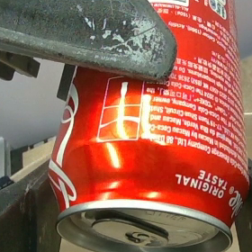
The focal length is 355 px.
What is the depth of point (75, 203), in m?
0.097
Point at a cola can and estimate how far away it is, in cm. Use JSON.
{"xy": [156, 109], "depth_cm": 9.9}
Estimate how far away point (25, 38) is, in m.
0.097
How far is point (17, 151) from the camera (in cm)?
69.0
